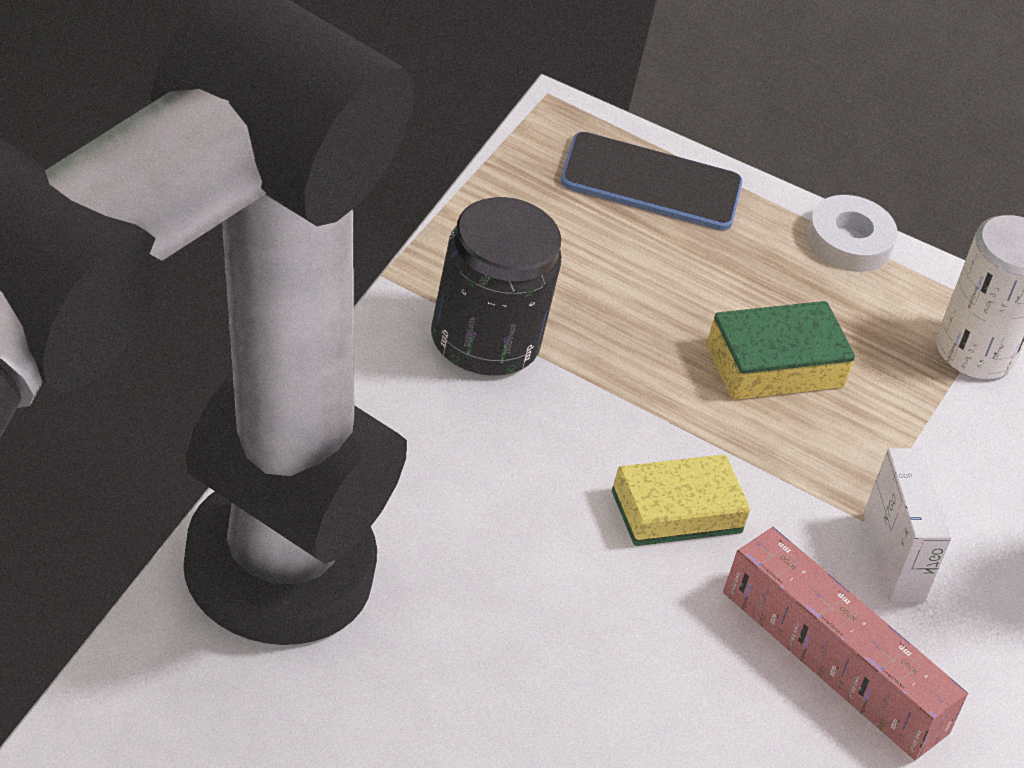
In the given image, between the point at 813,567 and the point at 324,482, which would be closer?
the point at 324,482

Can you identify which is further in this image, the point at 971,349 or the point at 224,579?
the point at 971,349

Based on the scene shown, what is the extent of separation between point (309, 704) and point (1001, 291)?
0.638 meters

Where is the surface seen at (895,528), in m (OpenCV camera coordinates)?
(0.276, 0.104, 2.068)

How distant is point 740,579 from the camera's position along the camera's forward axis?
2.038m

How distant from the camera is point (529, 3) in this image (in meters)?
3.495

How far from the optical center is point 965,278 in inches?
87.09

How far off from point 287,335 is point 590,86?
1716 millimetres

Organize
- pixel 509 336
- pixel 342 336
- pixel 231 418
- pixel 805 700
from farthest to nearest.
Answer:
pixel 509 336
pixel 805 700
pixel 231 418
pixel 342 336

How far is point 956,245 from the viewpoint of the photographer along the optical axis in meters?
2.801

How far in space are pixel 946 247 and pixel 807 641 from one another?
88.3cm

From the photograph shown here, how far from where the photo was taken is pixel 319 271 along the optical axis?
1.691 m

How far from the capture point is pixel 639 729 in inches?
77.26

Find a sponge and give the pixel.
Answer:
(680,499)

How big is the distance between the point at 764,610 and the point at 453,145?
1.353 m

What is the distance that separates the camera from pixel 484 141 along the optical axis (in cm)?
330.5

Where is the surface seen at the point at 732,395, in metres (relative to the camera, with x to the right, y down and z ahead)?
(0.168, 0.009, 2.194)

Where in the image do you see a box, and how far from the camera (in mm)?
(844, 643), 1983 mm

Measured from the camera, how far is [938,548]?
2041 millimetres
